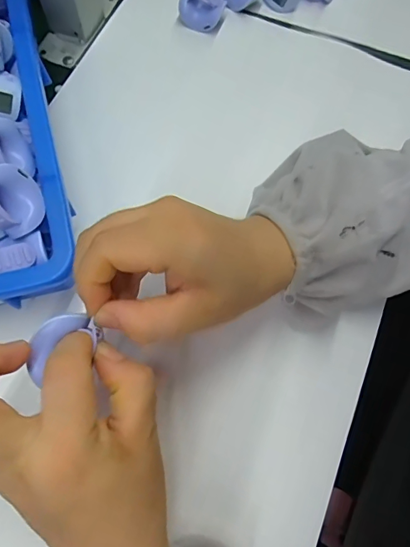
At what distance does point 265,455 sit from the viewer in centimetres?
28.6

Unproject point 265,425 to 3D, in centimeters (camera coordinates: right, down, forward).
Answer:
(4.1, 10.4, 29.2)

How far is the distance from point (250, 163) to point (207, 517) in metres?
0.394

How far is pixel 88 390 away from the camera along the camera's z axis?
187mm

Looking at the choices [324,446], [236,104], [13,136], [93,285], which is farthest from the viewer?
[236,104]

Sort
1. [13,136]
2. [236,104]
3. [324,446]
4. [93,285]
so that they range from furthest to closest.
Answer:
[236,104] > [324,446] > [13,136] > [93,285]

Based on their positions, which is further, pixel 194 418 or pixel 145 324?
pixel 194 418

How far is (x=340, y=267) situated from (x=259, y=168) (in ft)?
1.030

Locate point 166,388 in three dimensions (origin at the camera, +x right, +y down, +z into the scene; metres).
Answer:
(-0.025, 0.076, 0.283)

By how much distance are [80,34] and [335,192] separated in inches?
11.09

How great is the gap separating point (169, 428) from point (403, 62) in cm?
37.4

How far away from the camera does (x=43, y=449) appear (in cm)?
17.5

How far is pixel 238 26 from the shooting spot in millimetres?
409

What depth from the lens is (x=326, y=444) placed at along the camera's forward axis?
29.1 cm

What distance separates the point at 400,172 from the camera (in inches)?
10.50

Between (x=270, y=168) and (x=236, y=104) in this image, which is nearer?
(x=236, y=104)

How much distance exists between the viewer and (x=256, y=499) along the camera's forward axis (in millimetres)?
273

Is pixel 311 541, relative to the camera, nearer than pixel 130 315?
No

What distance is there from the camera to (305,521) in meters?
0.271

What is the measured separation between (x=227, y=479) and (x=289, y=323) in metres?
0.110

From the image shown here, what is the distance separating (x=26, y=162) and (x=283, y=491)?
0.875ft

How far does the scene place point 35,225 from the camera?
25.3 centimetres

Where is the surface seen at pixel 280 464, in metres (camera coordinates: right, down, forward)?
(0.050, 0.126, 0.285)
